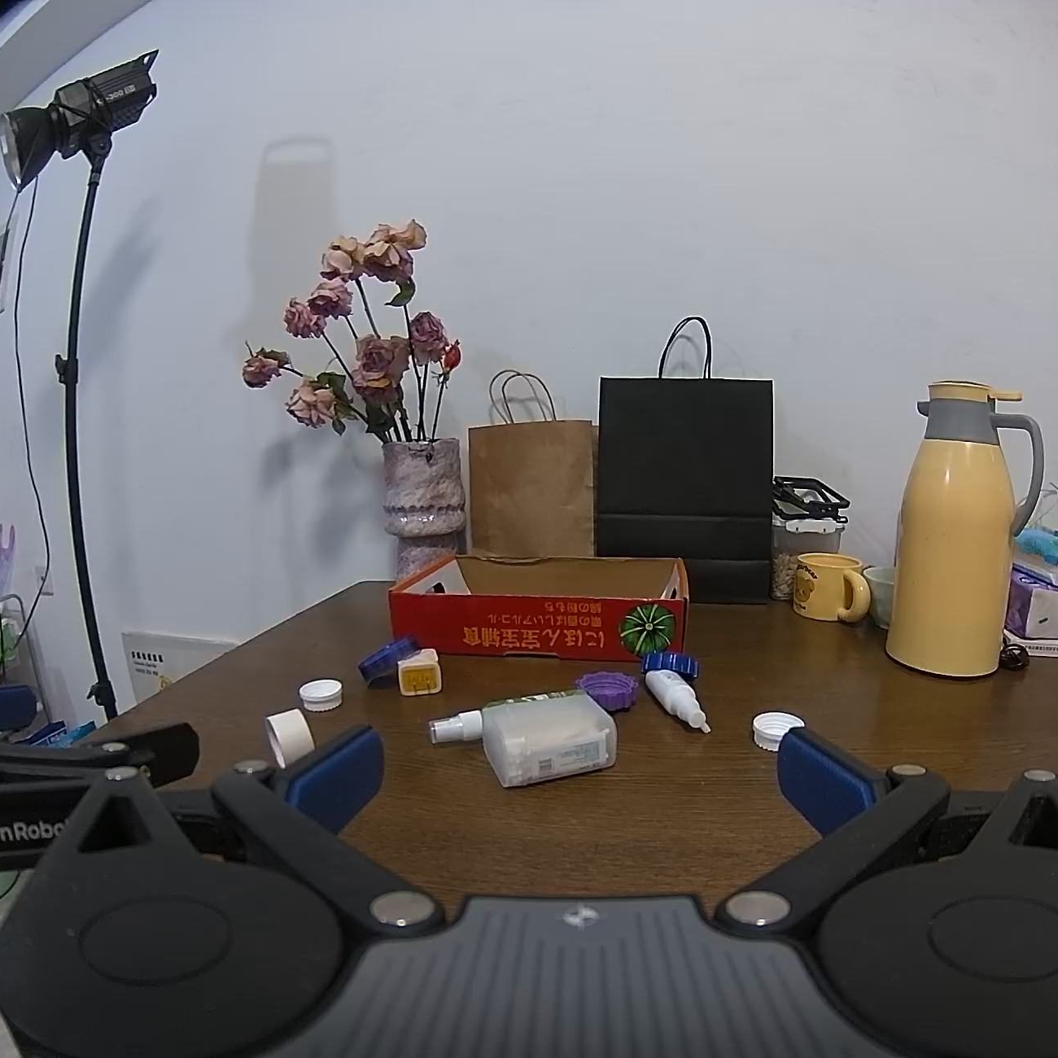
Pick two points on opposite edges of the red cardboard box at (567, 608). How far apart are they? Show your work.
Physical size: about 32.6 cm
Edge pixels: (389, 606), (686, 610)
Size in the image = sqrt((686 - 389)^2 + (610 - 606)^2) = 297 px
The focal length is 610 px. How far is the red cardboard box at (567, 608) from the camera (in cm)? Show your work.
Depth = focal length * physical size / size in the image = 610 * 32.6 / 297 = 67.0 cm
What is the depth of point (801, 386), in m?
0.894
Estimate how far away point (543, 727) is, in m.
0.411
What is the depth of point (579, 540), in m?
0.924
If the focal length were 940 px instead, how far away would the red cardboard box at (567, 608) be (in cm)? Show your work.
Depth = focal length * physical size / size in the image = 940 * 32.6 / 297 = 103.2 cm
